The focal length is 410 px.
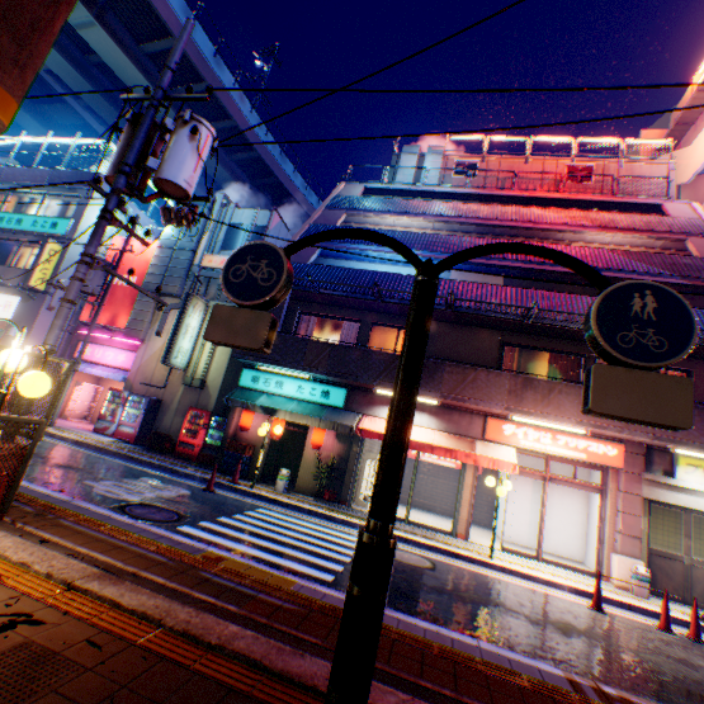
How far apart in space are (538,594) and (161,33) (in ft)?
116

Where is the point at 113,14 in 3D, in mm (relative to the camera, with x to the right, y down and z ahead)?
(-15309, -21672, 24421)

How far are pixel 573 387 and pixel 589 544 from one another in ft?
20.7

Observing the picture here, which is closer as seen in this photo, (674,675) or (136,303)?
(674,675)

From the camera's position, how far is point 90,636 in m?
3.21

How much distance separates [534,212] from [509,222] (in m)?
1.71

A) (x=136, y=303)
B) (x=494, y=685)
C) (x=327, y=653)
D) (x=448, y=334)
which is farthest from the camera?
(x=136, y=303)

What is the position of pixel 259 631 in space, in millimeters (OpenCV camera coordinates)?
(-880, 2613, 3945)

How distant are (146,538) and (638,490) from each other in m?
13.3

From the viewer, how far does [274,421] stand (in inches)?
611

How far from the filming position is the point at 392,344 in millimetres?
16109

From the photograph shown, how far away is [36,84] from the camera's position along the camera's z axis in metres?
34.1

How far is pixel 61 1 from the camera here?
16.4 ft

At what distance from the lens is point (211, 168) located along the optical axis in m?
36.0

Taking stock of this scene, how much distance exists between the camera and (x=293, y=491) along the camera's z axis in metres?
14.8

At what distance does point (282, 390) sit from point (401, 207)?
458 inches

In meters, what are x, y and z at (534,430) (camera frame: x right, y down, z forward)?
(5.95, 2.52, 13.62)

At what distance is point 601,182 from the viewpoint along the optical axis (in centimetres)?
2180

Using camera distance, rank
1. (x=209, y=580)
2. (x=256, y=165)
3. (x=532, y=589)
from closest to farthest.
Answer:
1. (x=209, y=580)
2. (x=532, y=589)
3. (x=256, y=165)

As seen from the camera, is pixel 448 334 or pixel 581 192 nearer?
pixel 448 334

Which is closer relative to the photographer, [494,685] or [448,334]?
[494,685]

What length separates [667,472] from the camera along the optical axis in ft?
41.7

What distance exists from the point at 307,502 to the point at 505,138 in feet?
74.1
